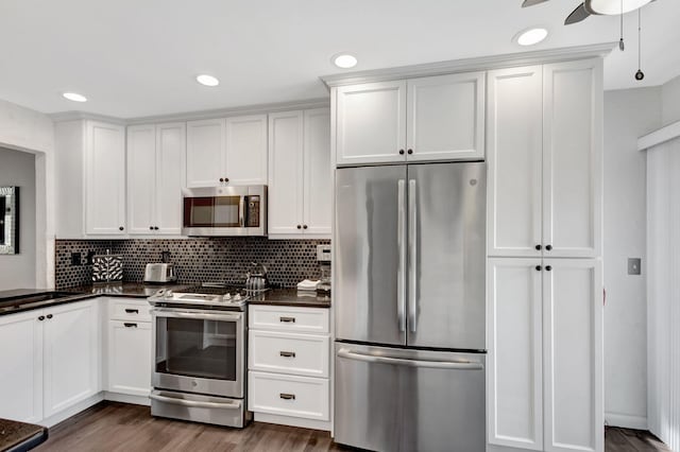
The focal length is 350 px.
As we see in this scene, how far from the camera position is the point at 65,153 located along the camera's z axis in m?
3.15

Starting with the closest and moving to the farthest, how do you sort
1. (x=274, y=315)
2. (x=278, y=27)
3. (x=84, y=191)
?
(x=278, y=27)
(x=274, y=315)
(x=84, y=191)

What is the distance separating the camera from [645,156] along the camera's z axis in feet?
8.29

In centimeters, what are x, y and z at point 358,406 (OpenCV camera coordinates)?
(12, 117, 226)

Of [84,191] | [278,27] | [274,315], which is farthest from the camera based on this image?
[84,191]

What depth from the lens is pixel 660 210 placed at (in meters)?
2.39

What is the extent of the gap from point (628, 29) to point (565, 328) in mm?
1655

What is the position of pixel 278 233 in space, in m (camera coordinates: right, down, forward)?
(-0.51, 0.07, 2.92)

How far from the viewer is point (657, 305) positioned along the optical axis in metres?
2.42

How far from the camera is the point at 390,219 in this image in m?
2.22

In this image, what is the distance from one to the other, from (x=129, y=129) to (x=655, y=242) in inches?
174

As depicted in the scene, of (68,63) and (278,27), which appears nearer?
(278,27)

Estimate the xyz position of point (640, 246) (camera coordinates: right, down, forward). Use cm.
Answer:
(219, 15, 254)

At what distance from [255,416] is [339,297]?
1185 mm

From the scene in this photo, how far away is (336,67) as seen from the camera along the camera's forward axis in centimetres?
224

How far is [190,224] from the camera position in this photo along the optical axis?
3035 mm

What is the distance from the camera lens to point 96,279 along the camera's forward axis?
135 inches

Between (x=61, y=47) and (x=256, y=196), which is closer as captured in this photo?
(x=61, y=47)

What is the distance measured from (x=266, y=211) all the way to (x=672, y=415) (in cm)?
317

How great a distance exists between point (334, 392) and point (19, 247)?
135 inches

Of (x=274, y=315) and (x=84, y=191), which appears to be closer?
(x=274, y=315)

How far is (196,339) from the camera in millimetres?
2670

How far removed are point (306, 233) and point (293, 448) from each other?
152 centimetres
